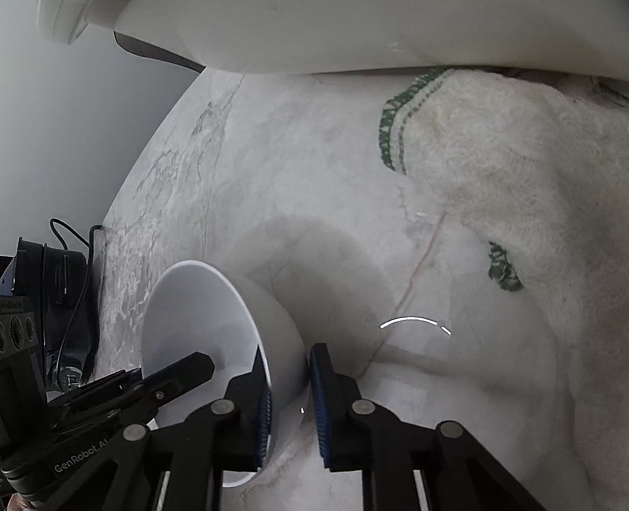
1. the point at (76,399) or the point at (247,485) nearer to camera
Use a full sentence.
Of the point at (76,399) and the point at (247,485), the shallower in depth is the point at (76,399).
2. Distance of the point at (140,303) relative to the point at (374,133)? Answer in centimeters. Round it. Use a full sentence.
The distance of the point at (374,133) from the point at (140,303) is about 28 centimetres.
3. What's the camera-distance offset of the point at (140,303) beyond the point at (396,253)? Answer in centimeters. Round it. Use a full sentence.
Subtracting the depth of the point at (396,253) from that of the point at (140,303) gives 14 centimetres.
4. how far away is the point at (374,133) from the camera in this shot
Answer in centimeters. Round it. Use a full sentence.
In camera coordinates, the point at (374,133) has a depth of 14 centimetres.
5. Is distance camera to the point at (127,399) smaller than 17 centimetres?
Yep
